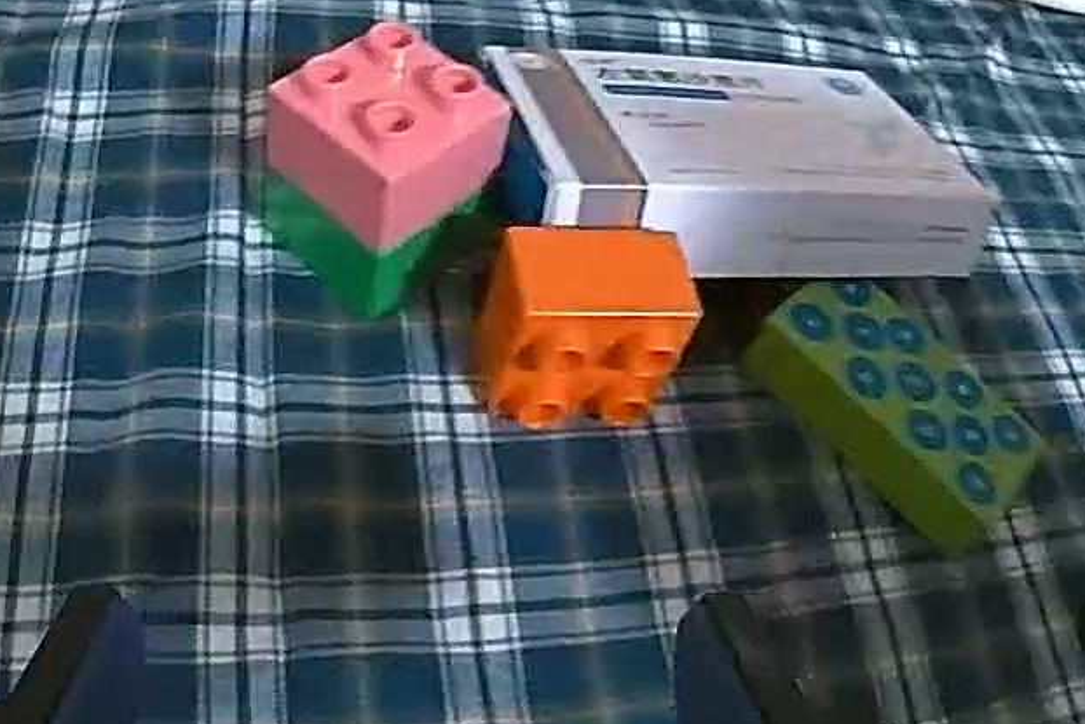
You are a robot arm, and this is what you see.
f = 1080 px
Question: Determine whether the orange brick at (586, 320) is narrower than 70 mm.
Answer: yep

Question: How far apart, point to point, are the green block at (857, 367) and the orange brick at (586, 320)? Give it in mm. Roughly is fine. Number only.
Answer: 61

